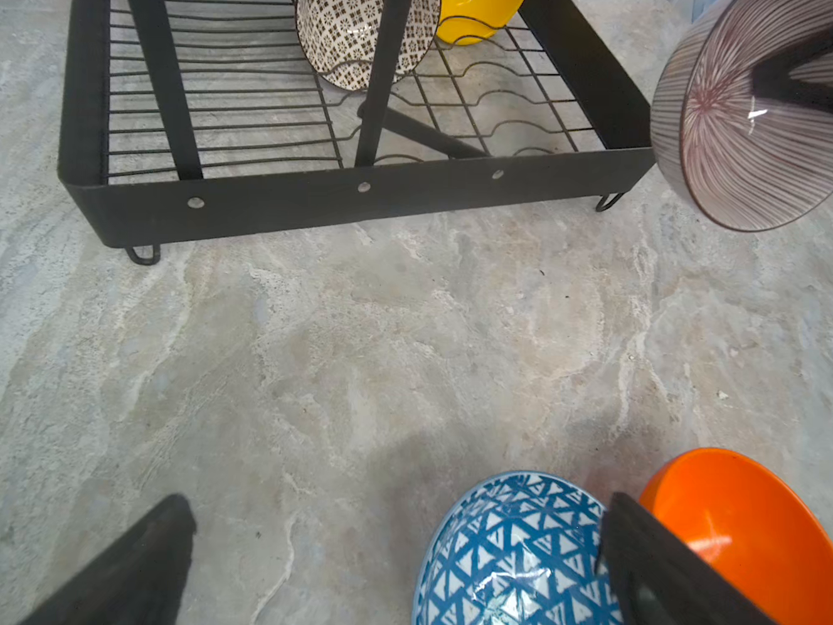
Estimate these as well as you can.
> State the lateral offset of the overturned blue bowl @ [516, 560] with respect to the gripper tips. (Unit: millimeters) Tell me briefly.
Approximately 62 millimeters to the right.
> The pinkish ribbed bowl @ [766, 167], left of the hand or right of it? Tell me briefly.
Right, that's it.
> Distance the end effector must still advance to come level with the pinkish ribbed bowl @ [766, 167], in millimeters? Tell me briefly.
172 millimeters forward.
> Find the gripper-frame vertical offset from the pointing axis to the pinkish ribbed bowl @ [766, 167]. (Unit: millimeters) Tell me briefly.
The pinkish ribbed bowl @ [766, 167] is 31 millimeters up.
> sideways offset the orange bowl @ [750, 533] vs gripper
(Unit: millimeters) Tell me briefly.
From here, 201 millimeters to the right.
> if the hand moves 50 millimeters straight ahead, does it still fall short of the overturned blue bowl @ [516, 560]
yes
> Measure how far the orange bowl @ [750, 533] sits above or below the gripper's centerline in the wrist view. (Unit: millimeters) Tell me briefly.
Nudge it 141 millimeters down.
